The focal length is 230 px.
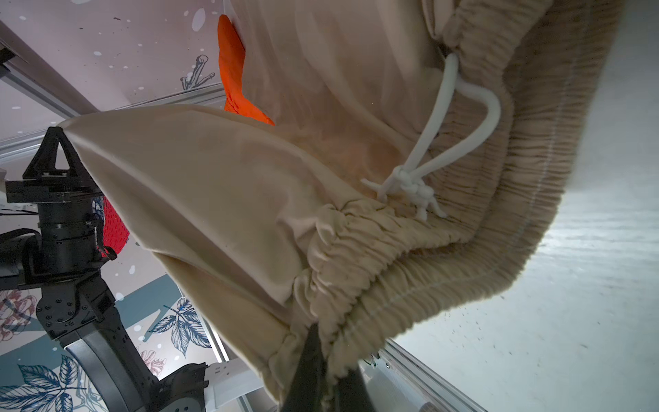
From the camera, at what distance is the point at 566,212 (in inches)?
4.79

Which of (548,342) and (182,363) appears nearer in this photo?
(548,342)

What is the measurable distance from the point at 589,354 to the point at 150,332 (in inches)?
37.30

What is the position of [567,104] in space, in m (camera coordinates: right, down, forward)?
(0.098, -0.038, 0.094)

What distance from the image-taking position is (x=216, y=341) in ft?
2.44

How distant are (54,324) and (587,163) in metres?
0.61

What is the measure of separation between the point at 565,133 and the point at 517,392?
0.728 ft

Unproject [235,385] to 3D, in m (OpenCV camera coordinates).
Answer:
(-0.178, 0.326, 0.440)

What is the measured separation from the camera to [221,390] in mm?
431

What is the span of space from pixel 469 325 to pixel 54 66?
0.88 m

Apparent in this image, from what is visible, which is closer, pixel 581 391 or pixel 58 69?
pixel 581 391

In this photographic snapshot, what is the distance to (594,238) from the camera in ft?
0.38

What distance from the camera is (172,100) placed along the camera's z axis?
0.76m

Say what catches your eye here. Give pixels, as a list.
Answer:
- white drawstring [445,142]

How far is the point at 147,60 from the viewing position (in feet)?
1.96

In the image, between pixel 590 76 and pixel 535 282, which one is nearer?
pixel 590 76

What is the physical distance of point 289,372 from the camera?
10.2 cm

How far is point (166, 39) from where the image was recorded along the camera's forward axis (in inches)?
22.26
